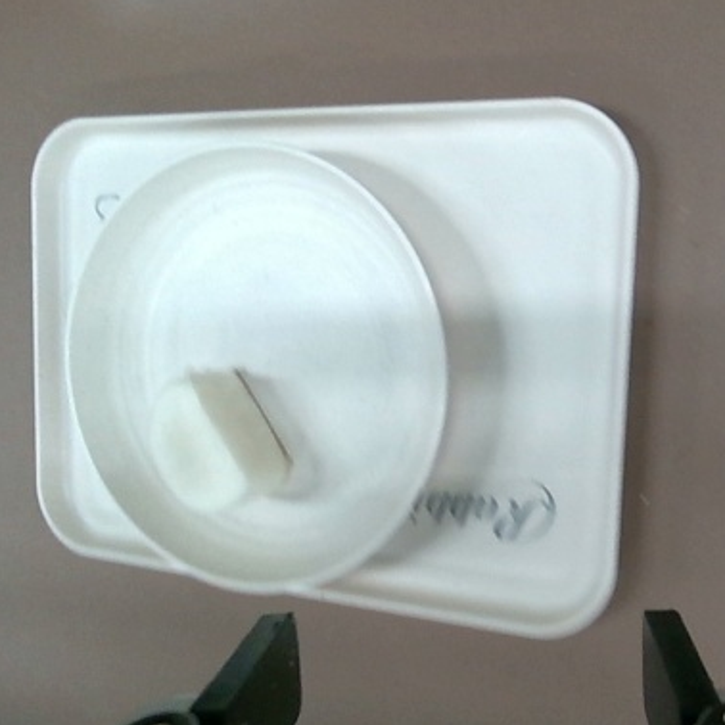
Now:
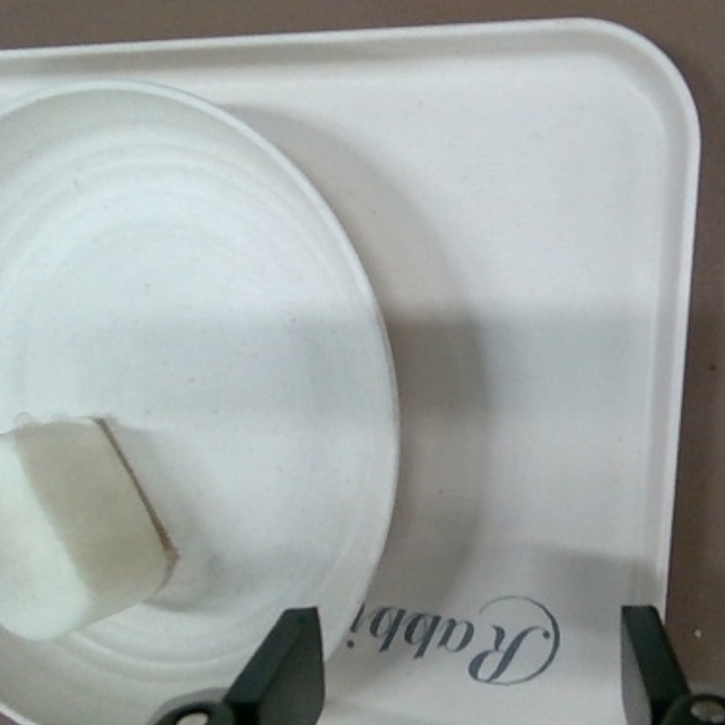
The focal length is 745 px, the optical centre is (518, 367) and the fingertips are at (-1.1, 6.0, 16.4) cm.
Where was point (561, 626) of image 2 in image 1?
[555, 502]
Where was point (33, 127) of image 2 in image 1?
[189, 171]
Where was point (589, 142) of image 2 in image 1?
[567, 179]
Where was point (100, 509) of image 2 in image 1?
[244, 429]
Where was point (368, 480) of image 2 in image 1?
[425, 409]
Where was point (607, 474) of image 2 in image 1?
[583, 407]
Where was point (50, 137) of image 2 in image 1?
[200, 177]
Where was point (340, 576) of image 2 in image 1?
[406, 473]
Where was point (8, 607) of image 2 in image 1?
[190, 490]
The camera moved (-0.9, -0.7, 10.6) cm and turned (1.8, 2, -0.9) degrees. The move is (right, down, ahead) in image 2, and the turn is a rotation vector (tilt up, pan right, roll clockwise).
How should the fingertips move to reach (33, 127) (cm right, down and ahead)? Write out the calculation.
In image 1: (189, 171)
Lens distortion: small
Without the rotation = (189, 171) rotated by (-1.8, -2, 0.9) degrees = (163, 188)
Disparity in x = 163 - 33 = 130 px
Pixels from centre = 163 - 518 = -355 px
Depth = (focal length * move right - pixels from centre * move ahead) / disparity = (745 * (-0.9) - (-355) * 10.6) / 130 = (-670.5 - (-3763)) / 130 = 3092.5 / 130 = 23.8 cm
Right of the camera ~ -15.7 cm
Down from the camera ~ -7.8 cm
Offset = (right, down, depth) - fingertips = (-15.7, -7.8, 23.8) - (-1.1, 6.0, 16.4) = (-14.6, -13.8, 7.4) cm
Would closing now pinch that exact spot? no
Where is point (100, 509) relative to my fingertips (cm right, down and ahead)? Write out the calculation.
In image 1: (244, 429)
Lens distortion: small
Without the rotation = (244, 429) rotated by (-1.8, -2, 0.9) degrees = (212, 449)
Disparity in x = 212 - 100 = 112 px
Pixels from centre = 212 - 518 = -306 px
Depth = (focal length * move right - pixels from centre * move ahead) / disparity = (745 * (-0.9) - (-306) * 10.6) / 112 = (-670.5 - (-3243.6)) / 112 = 2573.1 / 112 = 23.0 cm
Right of the camera ~ -13.1 cm
Down from the camera ~ 4.4 cm
Offset = (right, down, depth) - fingertips = (-13.1, 4.4, 23.0) - (-1.1, 6.0, 16.4) = (-12.0, -1.6, 6.6) cm
Would closing now pinch that exact spot? no
